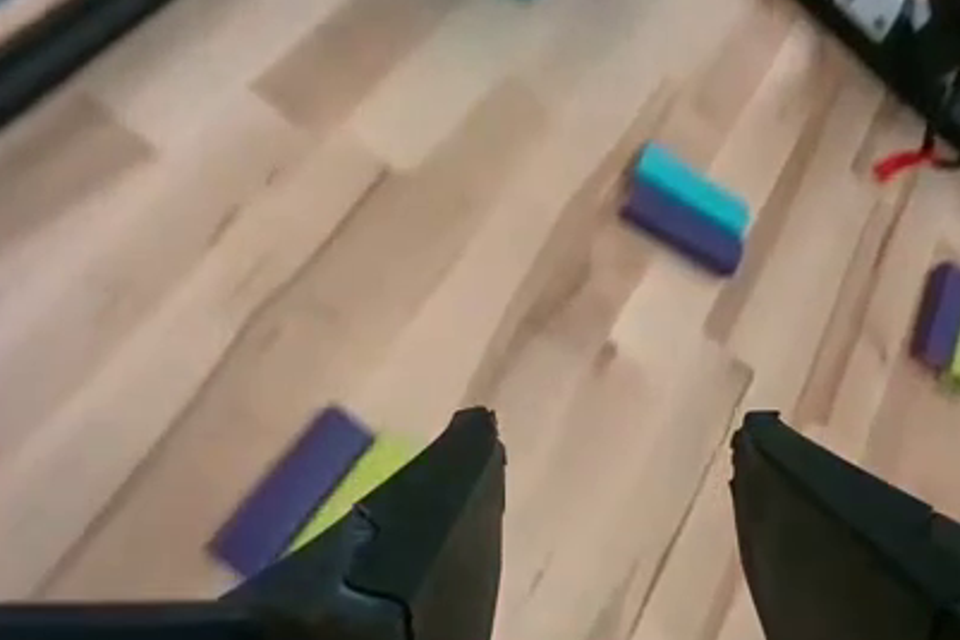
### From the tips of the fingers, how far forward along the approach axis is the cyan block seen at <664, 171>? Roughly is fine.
35 cm or so.

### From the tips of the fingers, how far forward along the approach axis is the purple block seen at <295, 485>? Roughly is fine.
18 cm or so.

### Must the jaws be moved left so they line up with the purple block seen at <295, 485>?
yes

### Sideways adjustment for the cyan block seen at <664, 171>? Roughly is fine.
Roughly 5 cm to the right for the cyan block seen at <664, 171>.

